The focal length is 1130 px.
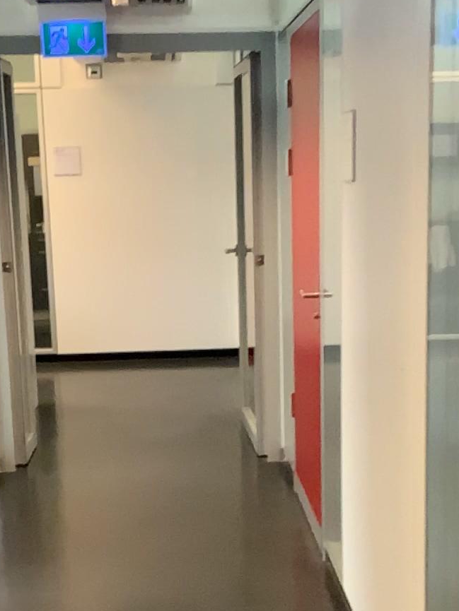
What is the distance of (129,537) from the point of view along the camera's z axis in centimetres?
473

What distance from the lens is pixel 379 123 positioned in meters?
2.89

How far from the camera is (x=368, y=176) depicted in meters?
3.04

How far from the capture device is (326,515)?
4321 mm

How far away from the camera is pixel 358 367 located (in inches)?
129

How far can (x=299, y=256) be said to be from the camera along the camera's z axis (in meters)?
4.59
